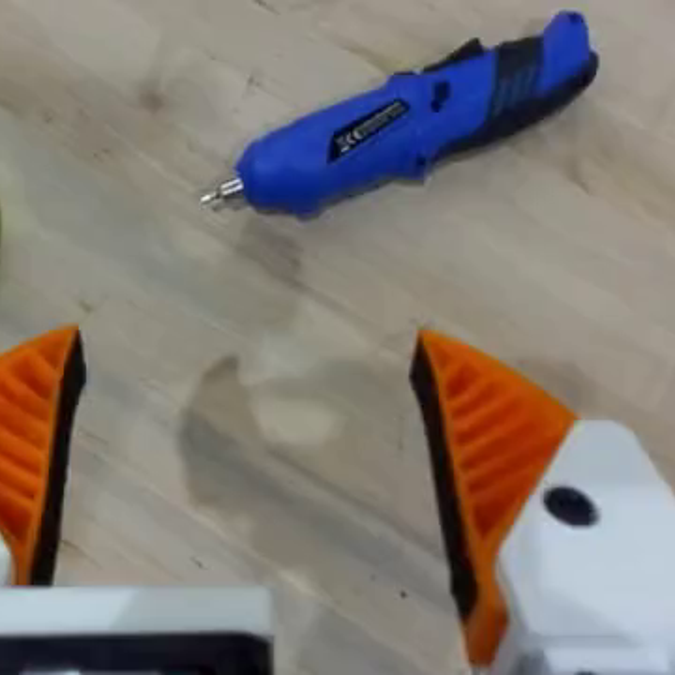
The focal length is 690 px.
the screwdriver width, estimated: 5.3 centimeters
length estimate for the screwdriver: 20.4 centimeters
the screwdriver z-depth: 36.6 centimeters
